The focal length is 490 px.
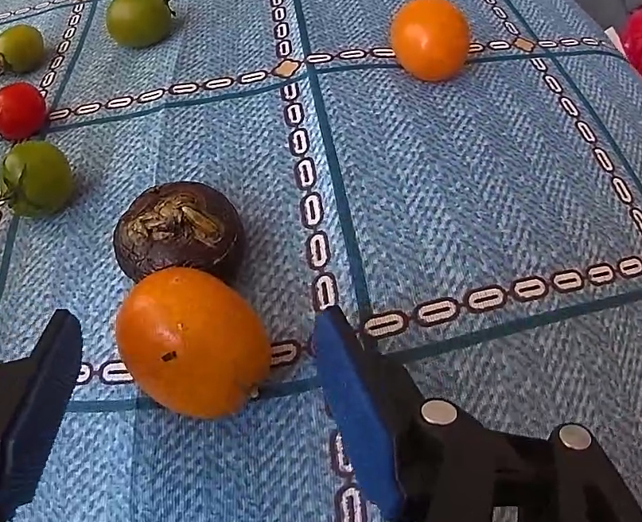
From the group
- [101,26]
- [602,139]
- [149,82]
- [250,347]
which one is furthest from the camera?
[101,26]

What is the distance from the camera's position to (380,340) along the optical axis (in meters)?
0.138

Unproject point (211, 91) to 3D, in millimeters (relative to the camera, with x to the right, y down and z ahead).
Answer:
(-47, -75, 205)

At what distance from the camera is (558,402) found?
0.125 metres

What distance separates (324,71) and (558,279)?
0.130 metres

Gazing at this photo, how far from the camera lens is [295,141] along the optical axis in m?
0.186

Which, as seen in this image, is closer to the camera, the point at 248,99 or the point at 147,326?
the point at 147,326

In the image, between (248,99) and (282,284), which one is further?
(248,99)

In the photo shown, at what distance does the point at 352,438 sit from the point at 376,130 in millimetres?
124

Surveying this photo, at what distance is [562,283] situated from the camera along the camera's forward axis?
5.74 inches

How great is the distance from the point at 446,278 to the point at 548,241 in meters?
0.041

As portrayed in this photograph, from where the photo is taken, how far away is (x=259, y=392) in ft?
0.441

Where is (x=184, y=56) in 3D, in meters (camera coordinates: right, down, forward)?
(-0.064, -0.100, 0.218)

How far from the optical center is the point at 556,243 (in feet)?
0.505

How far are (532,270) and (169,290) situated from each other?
4.35 inches

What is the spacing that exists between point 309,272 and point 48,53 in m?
0.207

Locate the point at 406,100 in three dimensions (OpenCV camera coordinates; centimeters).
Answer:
(3.7, -6.3, 19.2)

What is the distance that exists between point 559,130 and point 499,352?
0.107m

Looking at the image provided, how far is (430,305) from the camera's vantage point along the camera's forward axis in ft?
0.470

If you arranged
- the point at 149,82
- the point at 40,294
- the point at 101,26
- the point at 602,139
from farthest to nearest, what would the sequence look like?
1. the point at 101,26
2. the point at 149,82
3. the point at 602,139
4. the point at 40,294

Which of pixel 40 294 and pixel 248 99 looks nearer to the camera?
pixel 40 294

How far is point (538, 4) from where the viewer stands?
24.6cm

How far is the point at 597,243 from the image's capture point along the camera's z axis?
15.4 cm
